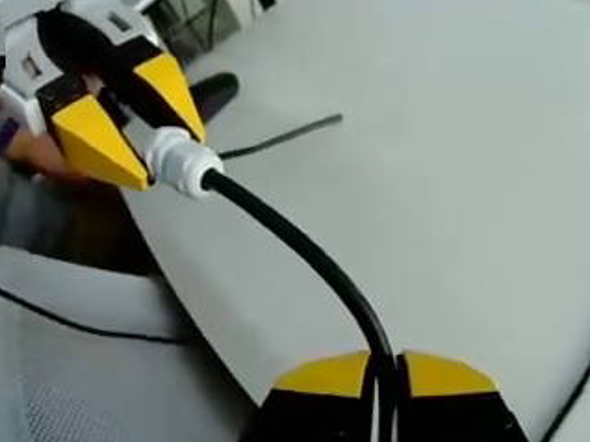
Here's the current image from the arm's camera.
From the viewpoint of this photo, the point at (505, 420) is 2.6 inches away.
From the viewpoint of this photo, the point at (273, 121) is 16.8 inches away.
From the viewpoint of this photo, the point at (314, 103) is 16.5 inches away.
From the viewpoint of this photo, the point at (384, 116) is 14.4 inches away.
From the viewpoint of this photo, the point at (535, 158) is 10.8 inches away.
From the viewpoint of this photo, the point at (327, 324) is 11.0 inches away.
